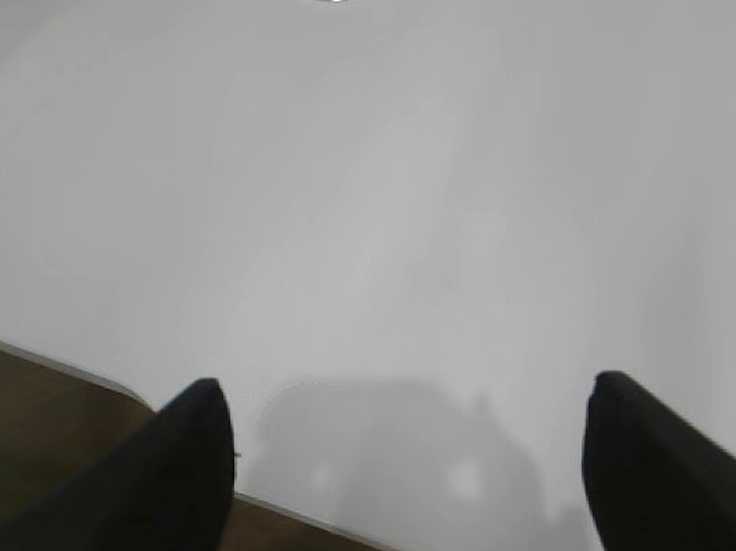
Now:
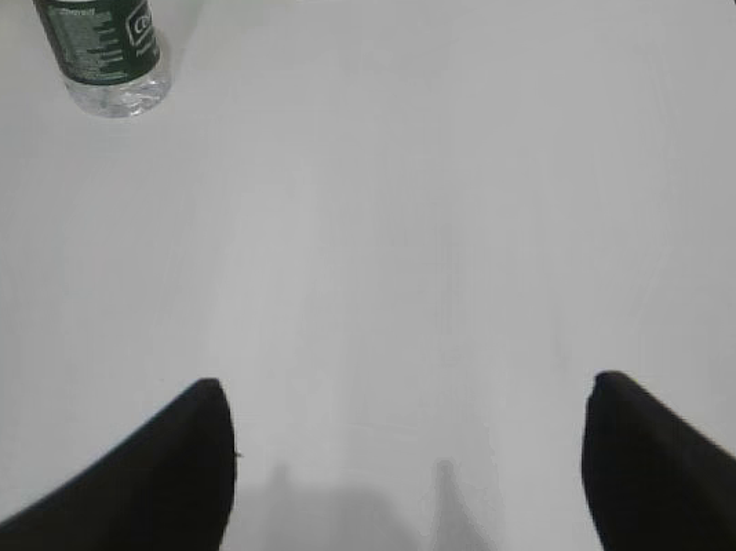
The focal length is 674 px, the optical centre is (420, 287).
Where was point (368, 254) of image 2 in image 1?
[539, 215]
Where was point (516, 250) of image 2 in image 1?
[703, 253]
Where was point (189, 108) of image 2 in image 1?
[393, 8]
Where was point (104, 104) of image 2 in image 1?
out of view
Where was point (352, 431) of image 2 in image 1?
[475, 401]
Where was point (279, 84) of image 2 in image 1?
[491, 1]
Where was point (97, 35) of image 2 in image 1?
out of view
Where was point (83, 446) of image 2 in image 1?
[219, 336]
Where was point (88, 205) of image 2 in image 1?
[274, 91]
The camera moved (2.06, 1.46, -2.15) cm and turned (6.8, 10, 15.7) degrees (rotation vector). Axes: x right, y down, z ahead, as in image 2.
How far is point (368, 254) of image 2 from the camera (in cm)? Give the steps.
Match in image 1: (539, 215)
Lens distortion: small
Without the rotation = (539, 215) rotated by (-6.8, -10, -15.7) degrees = (408, 282)
Disparity in x = 408 - 368 = 40 px
Pixels from centre = 408 - 420 = -12 px
Depth = (focal length * move right - pixels from centre * move ahead) / disparity = (674 * 2.06 - (-12) * (-2.15)) / 40 = (1388.44 - 25.8) / 40 = 1362.64 / 40 = 34.1 cm
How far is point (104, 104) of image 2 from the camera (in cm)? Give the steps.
Match in image 1: out of view, so can't triangulate
Depth by eye ~ 38.9 cm
